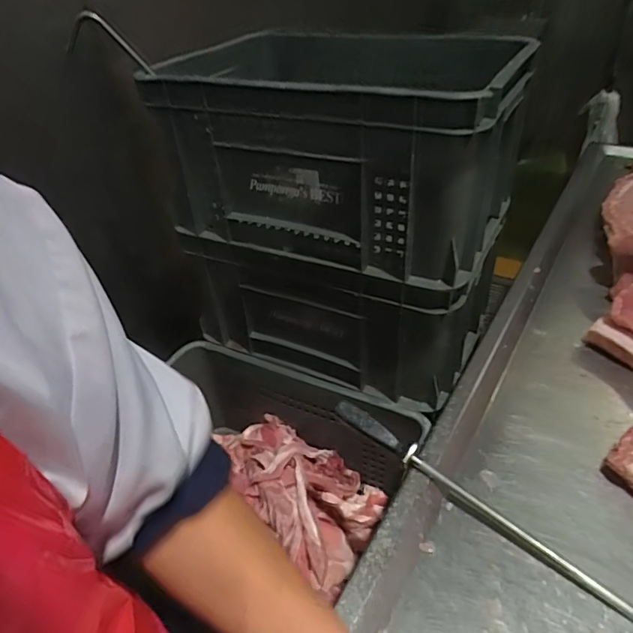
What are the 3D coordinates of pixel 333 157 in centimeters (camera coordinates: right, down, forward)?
(2.1, -20.1, 62.5)

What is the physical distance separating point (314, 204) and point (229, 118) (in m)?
0.158

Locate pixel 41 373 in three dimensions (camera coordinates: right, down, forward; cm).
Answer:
(-13.3, 2.7, 23.8)

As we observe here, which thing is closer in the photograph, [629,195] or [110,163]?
[110,163]

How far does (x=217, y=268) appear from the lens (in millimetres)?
850

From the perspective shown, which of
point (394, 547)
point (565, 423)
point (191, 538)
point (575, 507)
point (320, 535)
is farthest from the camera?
point (320, 535)

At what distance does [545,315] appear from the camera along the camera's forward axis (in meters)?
0.888

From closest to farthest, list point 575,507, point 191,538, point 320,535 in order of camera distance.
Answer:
point 191,538
point 575,507
point 320,535

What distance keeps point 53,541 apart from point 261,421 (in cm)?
78.3

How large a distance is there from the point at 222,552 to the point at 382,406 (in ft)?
1.593

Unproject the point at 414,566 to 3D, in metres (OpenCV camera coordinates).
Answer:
(0.107, 0.273, 0.538)

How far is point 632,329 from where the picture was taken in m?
0.771

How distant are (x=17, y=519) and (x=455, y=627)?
45.3cm

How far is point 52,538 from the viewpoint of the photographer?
23.1cm

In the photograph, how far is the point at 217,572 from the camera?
0.375 meters

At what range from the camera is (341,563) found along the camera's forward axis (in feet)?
2.717

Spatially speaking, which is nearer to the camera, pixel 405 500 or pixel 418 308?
pixel 405 500

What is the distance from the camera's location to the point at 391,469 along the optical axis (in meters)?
0.888

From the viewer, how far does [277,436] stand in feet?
3.159

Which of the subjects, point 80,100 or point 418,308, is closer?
point 418,308

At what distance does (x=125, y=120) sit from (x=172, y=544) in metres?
0.775

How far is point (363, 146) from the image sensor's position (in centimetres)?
59.7

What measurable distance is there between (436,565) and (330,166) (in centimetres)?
49.3
